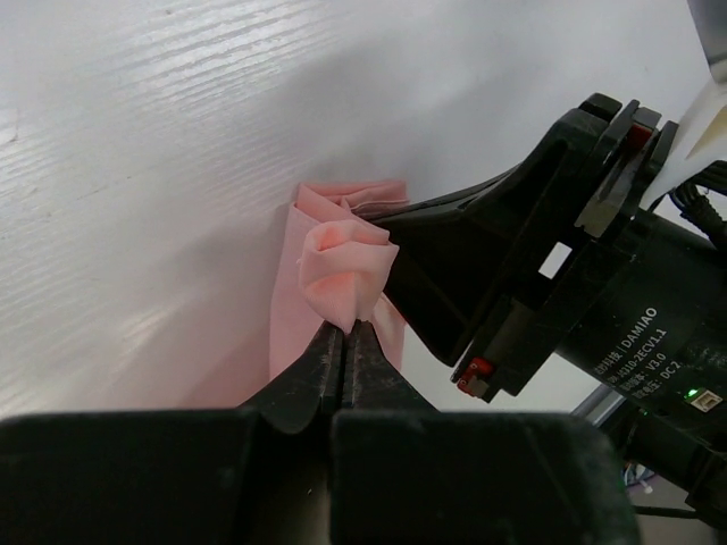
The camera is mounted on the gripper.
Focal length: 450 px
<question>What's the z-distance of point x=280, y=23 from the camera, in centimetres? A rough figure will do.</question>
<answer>18 centimetres.</answer>
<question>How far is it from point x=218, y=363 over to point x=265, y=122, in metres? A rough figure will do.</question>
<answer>0.11 metres.</answer>
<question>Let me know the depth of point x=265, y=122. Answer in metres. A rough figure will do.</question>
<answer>0.19 metres.</answer>
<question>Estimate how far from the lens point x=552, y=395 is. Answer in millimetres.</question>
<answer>360 millimetres.</answer>
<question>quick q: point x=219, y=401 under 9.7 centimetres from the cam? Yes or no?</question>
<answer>No.</answer>
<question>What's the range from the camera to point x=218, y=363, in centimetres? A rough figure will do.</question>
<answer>20 centimetres.</answer>
